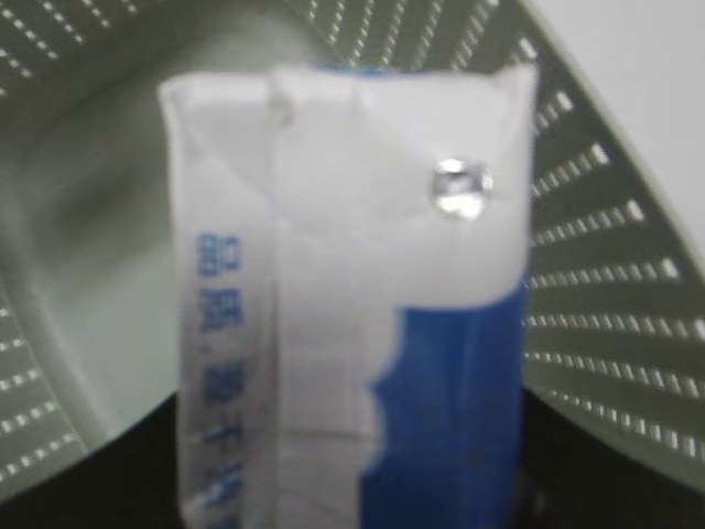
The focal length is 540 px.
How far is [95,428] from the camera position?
0.21m

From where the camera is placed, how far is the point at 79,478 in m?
0.06

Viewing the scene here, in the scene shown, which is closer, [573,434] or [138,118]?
[573,434]

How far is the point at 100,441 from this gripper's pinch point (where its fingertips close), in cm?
14.4

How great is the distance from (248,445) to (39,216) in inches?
7.52

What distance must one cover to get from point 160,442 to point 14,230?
0.590 feet

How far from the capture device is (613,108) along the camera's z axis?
227mm

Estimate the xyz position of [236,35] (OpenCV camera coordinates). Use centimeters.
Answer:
(-4.7, -8.3, 21.8)

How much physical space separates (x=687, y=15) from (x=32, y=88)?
0.872 feet

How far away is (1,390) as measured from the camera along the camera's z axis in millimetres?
201

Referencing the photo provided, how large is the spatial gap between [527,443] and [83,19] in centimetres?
20.5

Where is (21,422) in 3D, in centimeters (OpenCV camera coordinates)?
(-12.7, 6.8, 20.8)

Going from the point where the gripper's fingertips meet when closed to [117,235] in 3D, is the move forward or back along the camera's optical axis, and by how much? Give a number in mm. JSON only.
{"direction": "forward", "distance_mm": 91}

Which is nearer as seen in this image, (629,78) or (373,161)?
(373,161)

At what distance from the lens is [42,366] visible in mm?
209

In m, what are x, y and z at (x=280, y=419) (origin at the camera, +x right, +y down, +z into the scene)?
(-0.008, 0.019, 0.060)

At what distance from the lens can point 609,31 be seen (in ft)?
0.75

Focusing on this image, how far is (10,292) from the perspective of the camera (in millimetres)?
212

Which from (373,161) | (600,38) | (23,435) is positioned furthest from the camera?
(600,38)

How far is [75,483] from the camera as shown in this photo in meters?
0.06

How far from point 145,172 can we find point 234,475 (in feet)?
0.57

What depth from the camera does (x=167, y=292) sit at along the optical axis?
0.21m

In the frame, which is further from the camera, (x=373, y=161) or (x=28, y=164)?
(x=28, y=164)

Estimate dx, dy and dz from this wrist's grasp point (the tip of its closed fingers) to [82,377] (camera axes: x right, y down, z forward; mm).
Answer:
(-104, 26, 89)

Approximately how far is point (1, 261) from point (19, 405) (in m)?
0.06

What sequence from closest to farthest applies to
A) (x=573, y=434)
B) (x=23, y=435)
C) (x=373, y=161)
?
(x=373, y=161)
(x=573, y=434)
(x=23, y=435)

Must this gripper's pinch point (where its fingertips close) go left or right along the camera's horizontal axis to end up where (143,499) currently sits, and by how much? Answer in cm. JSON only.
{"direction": "left", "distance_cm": 2.2}
